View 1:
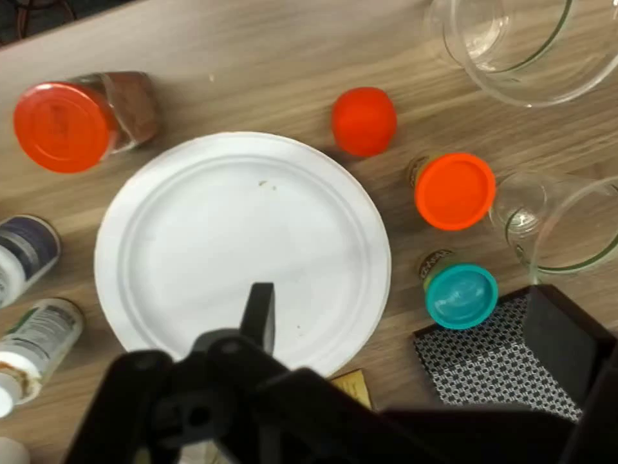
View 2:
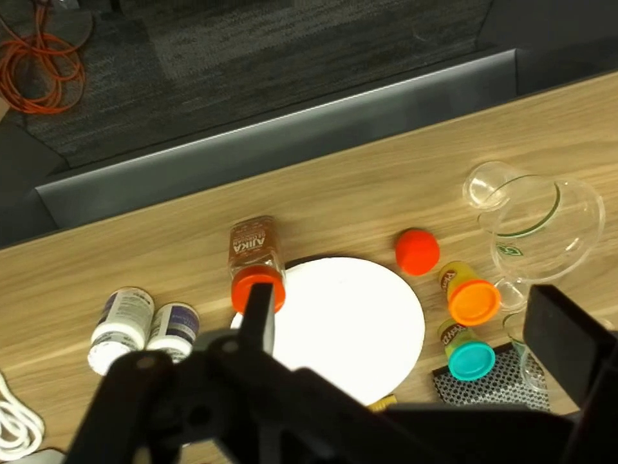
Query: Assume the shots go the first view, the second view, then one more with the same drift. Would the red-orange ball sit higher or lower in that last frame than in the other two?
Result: lower
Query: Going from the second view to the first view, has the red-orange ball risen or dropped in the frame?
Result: risen
